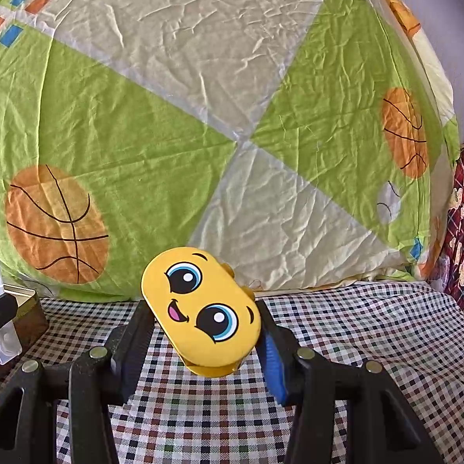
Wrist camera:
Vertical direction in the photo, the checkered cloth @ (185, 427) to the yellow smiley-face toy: up.
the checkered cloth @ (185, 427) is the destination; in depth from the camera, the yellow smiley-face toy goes farther
